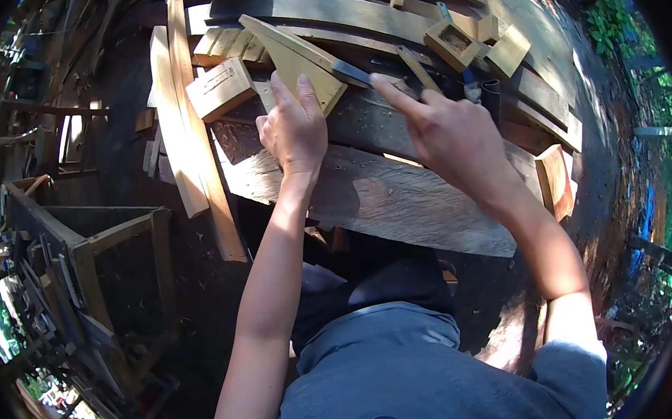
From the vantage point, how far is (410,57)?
317 mm

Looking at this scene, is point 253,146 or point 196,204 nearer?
point 196,204

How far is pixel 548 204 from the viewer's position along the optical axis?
1.086 ft

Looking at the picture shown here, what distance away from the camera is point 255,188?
359 mm

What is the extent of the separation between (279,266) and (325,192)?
14.4 cm

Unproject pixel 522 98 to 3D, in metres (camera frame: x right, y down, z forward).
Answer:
(0.363, -0.210, 0.321)

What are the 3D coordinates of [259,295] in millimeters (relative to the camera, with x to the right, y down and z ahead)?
(-82, 95, 241)

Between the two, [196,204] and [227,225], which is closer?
[196,204]

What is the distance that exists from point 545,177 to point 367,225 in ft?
1.167

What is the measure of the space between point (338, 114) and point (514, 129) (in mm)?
377

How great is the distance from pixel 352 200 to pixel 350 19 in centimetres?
29.8

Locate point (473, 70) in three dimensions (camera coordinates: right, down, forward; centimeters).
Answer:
(23.7, -23.5, 30.8)

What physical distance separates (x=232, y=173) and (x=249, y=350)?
265 millimetres

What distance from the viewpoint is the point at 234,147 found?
346 millimetres

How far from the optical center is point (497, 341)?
122.2 centimetres

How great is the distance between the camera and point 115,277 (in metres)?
1.143

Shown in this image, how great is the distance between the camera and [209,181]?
12.69 inches

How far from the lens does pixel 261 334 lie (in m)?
0.232

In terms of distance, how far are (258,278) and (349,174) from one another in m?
0.195

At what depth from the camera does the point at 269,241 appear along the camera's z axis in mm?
269
